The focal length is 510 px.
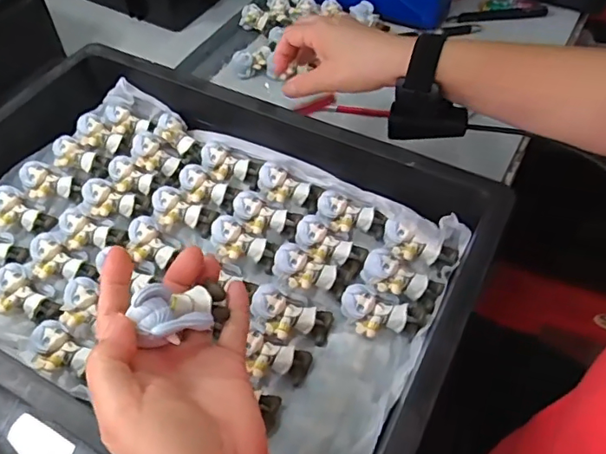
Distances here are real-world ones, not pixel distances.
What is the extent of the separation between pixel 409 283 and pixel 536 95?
0.565 ft

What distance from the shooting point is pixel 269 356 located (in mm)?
372

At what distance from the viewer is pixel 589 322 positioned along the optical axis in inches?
31.10

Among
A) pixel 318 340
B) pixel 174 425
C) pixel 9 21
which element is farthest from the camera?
pixel 9 21

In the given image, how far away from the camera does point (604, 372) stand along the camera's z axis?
27.9 cm

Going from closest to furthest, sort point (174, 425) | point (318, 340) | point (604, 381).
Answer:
1. point (174, 425)
2. point (604, 381)
3. point (318, 340)

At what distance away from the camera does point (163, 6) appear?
674 millimetres

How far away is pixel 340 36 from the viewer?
0.44 m

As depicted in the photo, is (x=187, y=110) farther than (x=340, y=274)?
Yes

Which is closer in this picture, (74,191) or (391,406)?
(391,406)

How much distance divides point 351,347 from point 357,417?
52 millimetres

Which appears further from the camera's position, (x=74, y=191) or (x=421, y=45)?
(x=74, y=191)

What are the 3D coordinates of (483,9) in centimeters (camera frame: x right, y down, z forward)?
(23.5, -28.3, 68.0)

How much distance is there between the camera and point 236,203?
455mm

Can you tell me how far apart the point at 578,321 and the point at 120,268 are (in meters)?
0.75

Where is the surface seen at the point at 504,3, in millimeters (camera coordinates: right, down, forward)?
(259, -289, 674)

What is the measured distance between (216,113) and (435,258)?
254 mm

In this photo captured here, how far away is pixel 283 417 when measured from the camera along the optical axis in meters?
0.36

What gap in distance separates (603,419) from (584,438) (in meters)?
0.02

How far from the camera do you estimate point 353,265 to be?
1.422ft

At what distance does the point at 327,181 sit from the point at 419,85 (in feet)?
0.38

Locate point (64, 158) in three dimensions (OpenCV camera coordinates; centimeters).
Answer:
(-23.0, -6.6, 48.8)

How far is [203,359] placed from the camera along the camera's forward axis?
0.28 meters
